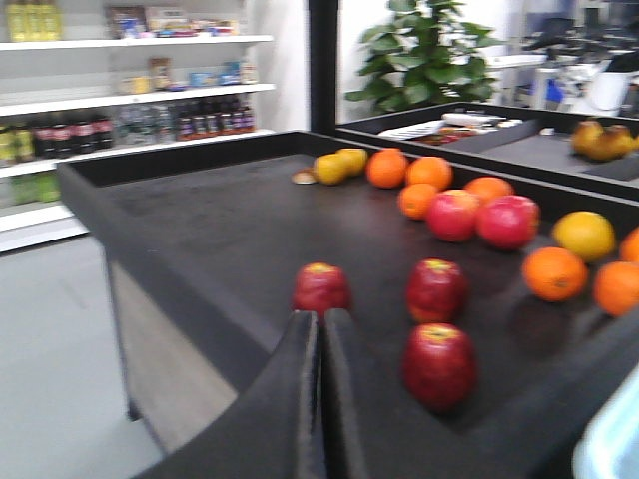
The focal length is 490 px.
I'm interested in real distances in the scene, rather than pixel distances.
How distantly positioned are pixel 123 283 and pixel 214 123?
2.095m

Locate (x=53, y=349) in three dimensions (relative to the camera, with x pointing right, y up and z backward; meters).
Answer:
(-0.920, -0.439, -1.745)

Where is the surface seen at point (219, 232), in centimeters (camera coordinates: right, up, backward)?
(-18.8, -1.5, -95.0)

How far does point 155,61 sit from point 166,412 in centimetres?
245.4

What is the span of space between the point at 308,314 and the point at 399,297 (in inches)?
23.86

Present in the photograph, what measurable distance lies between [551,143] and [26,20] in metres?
2.426

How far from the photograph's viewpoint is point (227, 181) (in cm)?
128.3

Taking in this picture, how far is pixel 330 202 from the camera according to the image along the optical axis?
1.110 m

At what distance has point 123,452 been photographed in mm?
1302

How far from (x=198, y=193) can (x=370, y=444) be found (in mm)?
1159

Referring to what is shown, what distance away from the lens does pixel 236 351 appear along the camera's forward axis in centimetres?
53.0

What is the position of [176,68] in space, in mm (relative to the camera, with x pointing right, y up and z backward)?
(-891, 990, -3148)

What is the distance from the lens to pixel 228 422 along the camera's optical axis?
0.072m

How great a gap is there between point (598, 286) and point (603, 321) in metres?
0.045

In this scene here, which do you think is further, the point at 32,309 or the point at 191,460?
the point at 32,309

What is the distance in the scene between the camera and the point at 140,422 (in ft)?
4.614

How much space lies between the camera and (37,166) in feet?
8.400

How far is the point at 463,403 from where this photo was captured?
1.633ft

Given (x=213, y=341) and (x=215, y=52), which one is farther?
(x=215, y=52)

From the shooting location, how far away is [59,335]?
1.825m

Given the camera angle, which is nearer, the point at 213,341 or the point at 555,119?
the point at 213,341

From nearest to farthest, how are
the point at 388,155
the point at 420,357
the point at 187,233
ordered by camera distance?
the point at 420,357 → the point at 187,233 → the point at 388,155

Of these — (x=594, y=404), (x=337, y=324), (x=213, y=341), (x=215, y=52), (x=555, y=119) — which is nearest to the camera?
(x=337, y=324)
